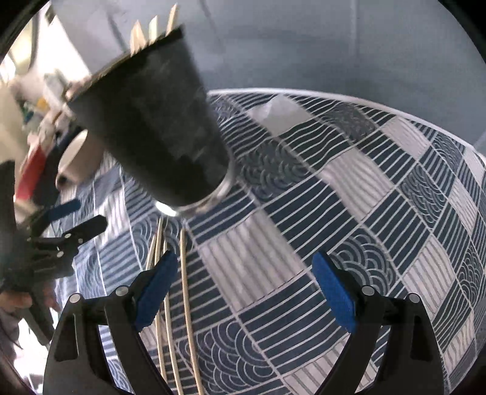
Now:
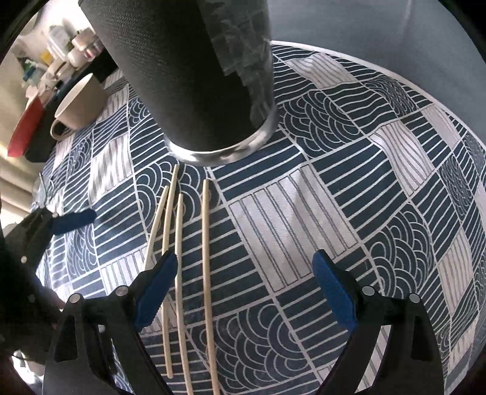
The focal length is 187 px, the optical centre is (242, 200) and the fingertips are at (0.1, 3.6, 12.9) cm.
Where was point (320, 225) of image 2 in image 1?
[270, 258]
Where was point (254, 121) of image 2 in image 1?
[211, 182]
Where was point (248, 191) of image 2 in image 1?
[213, 237]
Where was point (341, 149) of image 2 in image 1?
[289, 192]
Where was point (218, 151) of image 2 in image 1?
[190, 206]
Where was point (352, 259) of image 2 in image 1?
[299, 284]
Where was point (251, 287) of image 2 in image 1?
[219, 309]
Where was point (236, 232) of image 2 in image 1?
[206, 268]
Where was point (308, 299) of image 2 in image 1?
[265, 317]
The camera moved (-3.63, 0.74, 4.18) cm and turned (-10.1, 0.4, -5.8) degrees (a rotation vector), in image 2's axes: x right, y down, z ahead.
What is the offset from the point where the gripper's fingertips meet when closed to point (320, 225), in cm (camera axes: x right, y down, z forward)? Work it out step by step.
Same point in image 1: (270, 258)
Lens distortion: small
Corrected for the turn = (270, 258) rotated by (10.1, -0.4, 5.8) degrees = (263, 226)
Disparity in x = 263 − 320 = -57 px
Pixels from centre = 263 − 242 = 21 px
Depth = (focal length × move right − pixels from centre × move ahead) / disparity = (187 × (-3.63) − 21 × 4.18) / (-57) = (-678.81 − 87.78) / (-57) = -766.59 / (-57) = 13.4 cm
Right of the camera ≈ 6.0 cm
Down from the camera ≈ 1.9 cm
From the fingertips = (right, down, depth) − fingertips = (6.0, 1.9, 13.4) − (0.1, 3.6, 12.9) = (5.9, -1.7, 0.5) cm
Between the fingers? no
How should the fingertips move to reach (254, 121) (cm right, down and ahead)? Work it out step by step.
Same point in image 1: (211, 182)
Lens distortion: small
Corrected for the turn = (211, 182) rotated by (10.1, -0.4, 5.8) degrees = (212, 145)
Disparity in x = 212 − 254 = -42 px
Pixels from centre = 212 − 242 = -30 px
Depth = (focal length × move right − pixels from centre × move ahead) / disparity = (187 × (-3.63) − (-30) × 4.18) / (-42) = (-678.81 − (-125.4)) / (-42) = -553.41 / (-42) = 13.2 cm
Right of the camera ≈ 0.9 cm
Down from the camera ≈ -6.0 cm
From the fingertips = (right, down, depth) − fingertips = (0.9, -6.0, 13.2) − (0.1, 3.6, 12.9) = (0.8, -9.6, 0.3) cm
Between the fingers? no
